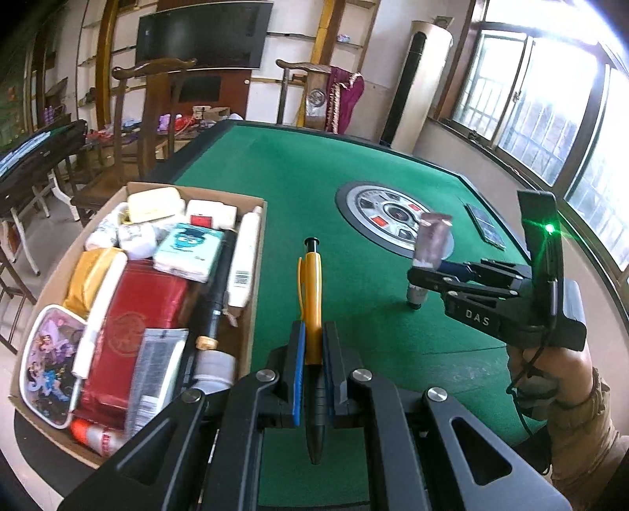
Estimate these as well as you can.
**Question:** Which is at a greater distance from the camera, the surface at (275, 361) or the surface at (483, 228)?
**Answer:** surface at (483, 228)

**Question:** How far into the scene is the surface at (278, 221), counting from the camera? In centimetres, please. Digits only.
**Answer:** 32.4

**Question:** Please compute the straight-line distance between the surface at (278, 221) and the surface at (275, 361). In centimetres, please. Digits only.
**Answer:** 25.5

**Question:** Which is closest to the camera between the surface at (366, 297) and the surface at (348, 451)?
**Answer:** surface at (348, 451)

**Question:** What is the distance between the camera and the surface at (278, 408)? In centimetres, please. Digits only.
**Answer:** 6.7

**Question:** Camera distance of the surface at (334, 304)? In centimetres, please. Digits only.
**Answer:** 24.5

